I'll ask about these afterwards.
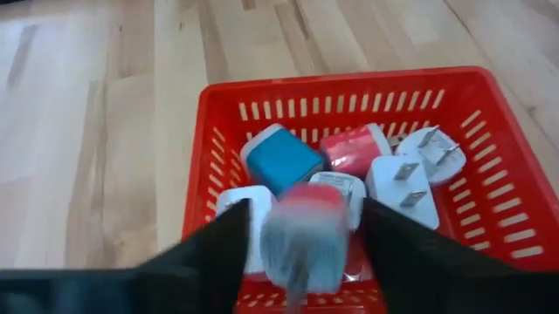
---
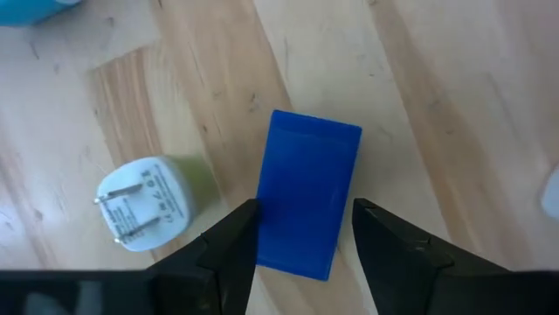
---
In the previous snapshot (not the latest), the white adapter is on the right.
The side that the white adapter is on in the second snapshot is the left.
